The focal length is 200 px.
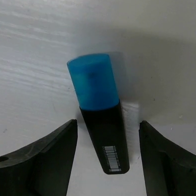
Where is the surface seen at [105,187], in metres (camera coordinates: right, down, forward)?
(0.007, 0.091, 0.197)

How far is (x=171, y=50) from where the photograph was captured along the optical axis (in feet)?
0.373

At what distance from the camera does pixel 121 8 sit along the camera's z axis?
10.5cm

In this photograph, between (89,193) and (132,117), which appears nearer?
(132,117)

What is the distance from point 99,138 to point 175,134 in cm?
6.0

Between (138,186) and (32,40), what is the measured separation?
6.35 inches

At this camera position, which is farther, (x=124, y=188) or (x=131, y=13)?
(x=124, y=188)

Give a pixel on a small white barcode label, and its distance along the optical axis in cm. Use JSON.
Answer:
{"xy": [111, 156], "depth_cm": 15.2}

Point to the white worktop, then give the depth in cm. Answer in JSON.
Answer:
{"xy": [191, 40], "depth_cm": 10.9}

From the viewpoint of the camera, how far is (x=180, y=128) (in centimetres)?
14.5

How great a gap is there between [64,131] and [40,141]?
0.062ft

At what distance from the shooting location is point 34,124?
16.0 centimetres

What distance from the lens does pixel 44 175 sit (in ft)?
0.283

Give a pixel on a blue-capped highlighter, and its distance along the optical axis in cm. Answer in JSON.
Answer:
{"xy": [101, 110], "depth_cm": 12.5}

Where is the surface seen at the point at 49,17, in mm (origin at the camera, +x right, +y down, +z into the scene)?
(-27, -45, 113)

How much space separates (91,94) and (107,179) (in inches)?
4.29

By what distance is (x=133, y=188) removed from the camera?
7.61 inches

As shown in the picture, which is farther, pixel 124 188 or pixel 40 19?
pixel 124 188

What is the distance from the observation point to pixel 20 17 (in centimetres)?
11.5

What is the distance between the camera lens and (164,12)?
0.103 m
